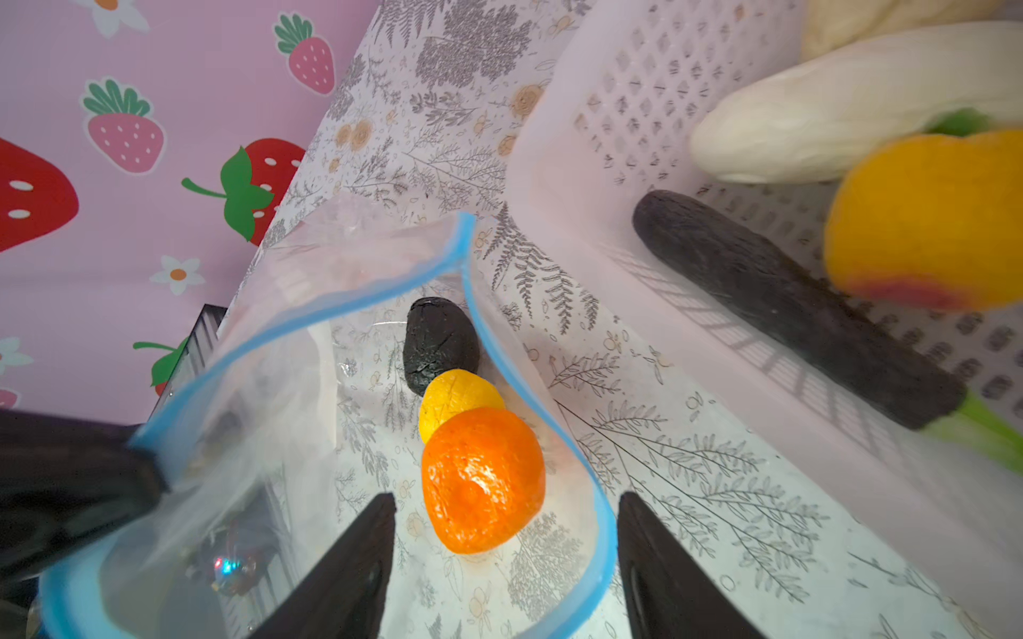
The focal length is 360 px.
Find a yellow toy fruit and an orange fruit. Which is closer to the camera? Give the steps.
Yellow toy fruit: pixel (925, 222), depth ≈ 12.4 cm
Orange fruit: pixel (485, 480), depth ≈ 15.8 cm
Comparison: 12.4 < 15.8
Closer to the camera: yellow toy fruit
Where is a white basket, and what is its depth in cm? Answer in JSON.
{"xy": [655, 58], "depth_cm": 17.2}
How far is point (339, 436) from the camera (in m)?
0.36
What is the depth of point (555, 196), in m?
0.17
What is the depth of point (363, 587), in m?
0.08
